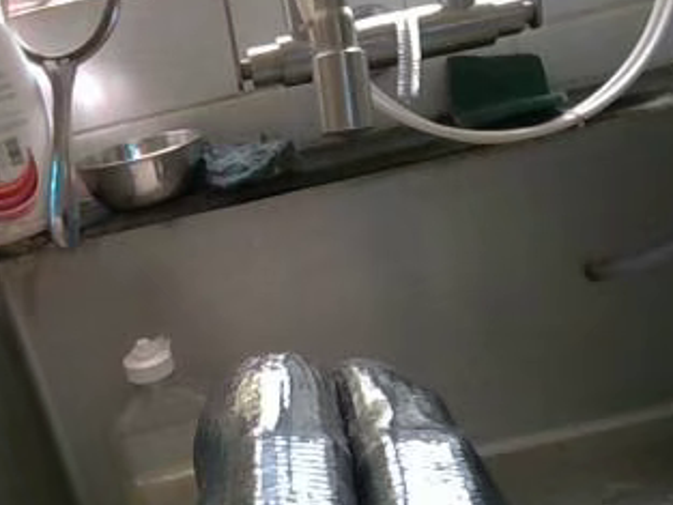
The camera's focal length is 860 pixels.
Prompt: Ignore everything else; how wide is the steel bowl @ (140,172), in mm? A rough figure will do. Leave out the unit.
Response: 75

